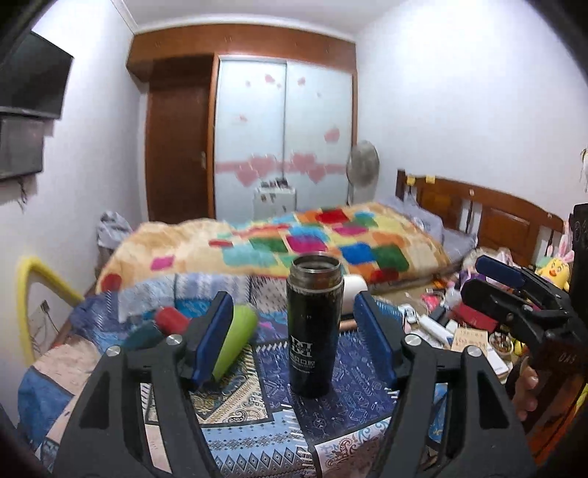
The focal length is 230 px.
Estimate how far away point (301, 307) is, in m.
0.22
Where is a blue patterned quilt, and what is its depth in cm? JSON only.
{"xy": [260, 428], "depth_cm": 21.0}
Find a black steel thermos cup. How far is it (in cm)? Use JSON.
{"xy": [315, 279], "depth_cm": 21.7}
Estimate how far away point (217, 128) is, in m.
1.91
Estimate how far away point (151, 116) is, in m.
2.09
